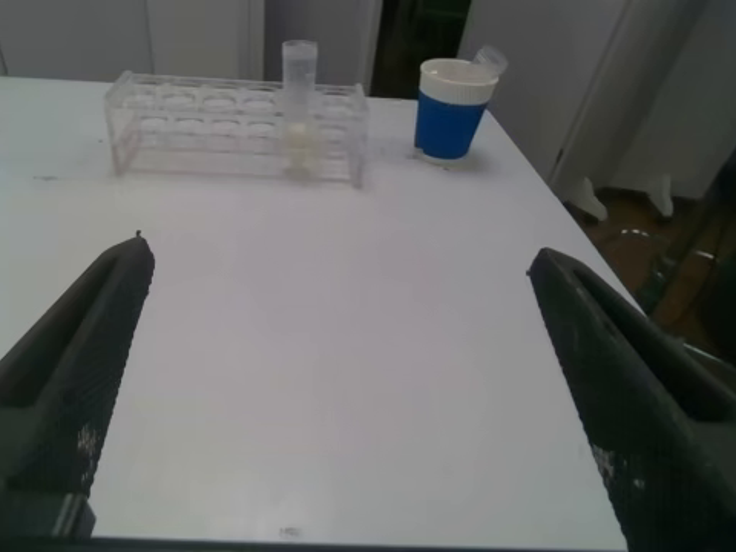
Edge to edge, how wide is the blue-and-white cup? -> 6.6 centimeters.
